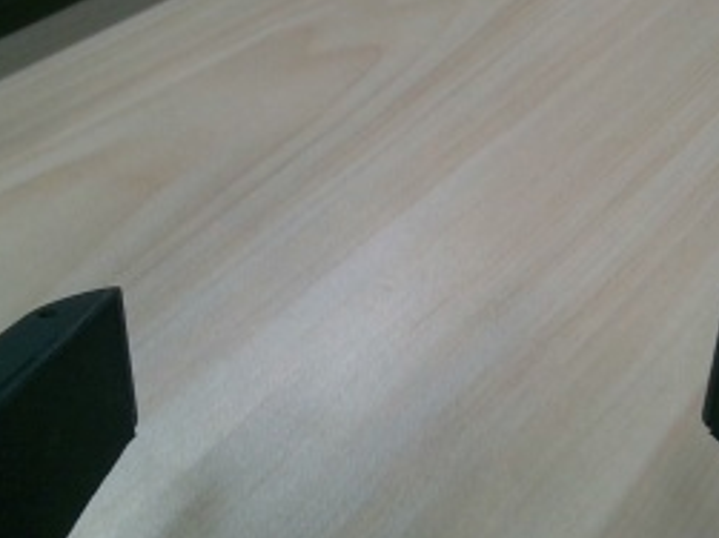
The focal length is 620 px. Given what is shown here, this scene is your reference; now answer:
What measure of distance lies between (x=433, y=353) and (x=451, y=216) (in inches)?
1.91

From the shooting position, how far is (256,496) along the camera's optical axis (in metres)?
0.15

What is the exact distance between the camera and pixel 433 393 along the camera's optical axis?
161 millimetres

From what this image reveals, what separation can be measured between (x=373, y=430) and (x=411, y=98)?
0.12m

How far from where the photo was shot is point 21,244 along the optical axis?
0.18 m

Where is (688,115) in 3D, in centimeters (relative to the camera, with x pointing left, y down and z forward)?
(-12.2, -5.7, 22.9)

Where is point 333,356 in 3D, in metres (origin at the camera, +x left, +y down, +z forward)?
(0.007, 0.023, 0.167)

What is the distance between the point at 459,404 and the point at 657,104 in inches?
5.81

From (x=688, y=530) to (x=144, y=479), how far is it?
0.13 meters

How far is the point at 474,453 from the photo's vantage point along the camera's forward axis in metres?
0.15

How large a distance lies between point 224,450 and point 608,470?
0.311ft

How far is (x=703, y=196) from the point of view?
0.21m

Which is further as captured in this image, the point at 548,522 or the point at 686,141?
the point at 686,141

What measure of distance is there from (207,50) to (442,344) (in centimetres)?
14.3

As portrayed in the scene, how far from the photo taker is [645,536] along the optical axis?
5.76 inches

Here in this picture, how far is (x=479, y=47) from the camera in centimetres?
24.3

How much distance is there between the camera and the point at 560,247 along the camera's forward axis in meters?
0.19

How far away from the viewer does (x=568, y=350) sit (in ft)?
0.56

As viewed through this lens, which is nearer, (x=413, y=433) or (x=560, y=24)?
(x=413, y=433)

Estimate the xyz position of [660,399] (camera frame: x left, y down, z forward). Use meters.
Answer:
(-0.080, 0.035, 0.165)

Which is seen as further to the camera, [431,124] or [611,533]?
[431,124]
